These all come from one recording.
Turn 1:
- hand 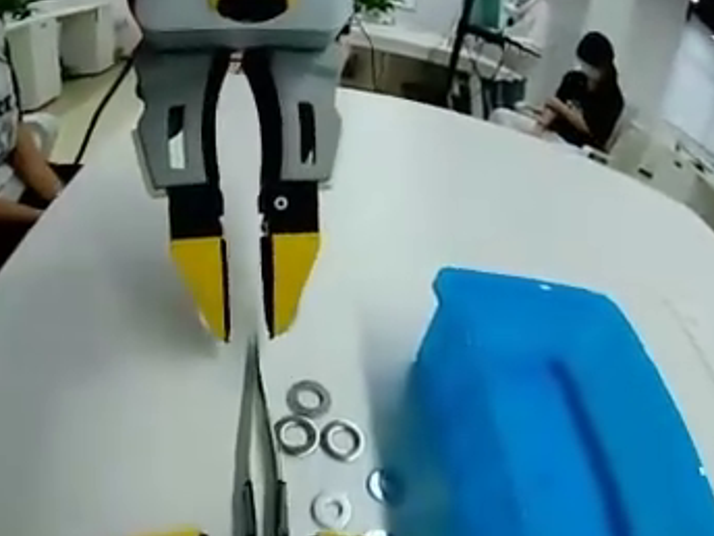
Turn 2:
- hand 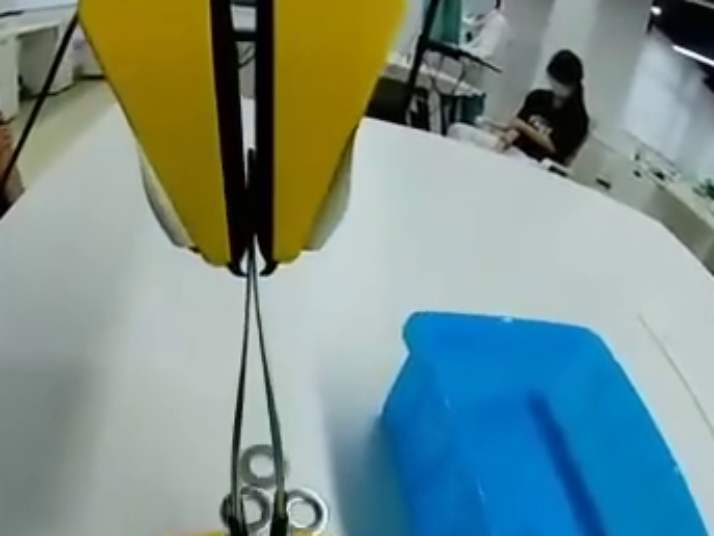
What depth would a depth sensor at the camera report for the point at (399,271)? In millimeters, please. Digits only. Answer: 305
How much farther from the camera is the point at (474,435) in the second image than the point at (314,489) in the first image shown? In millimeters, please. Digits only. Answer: 43
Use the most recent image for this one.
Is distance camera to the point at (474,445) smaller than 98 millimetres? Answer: No
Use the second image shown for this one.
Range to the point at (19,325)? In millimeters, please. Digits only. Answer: 169
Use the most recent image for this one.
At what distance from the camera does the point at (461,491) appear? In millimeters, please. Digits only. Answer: 121
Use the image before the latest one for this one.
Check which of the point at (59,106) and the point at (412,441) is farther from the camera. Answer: point at (59,106)
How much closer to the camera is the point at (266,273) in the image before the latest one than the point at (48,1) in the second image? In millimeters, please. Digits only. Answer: 2771
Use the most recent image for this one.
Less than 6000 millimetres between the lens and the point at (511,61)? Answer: Yes
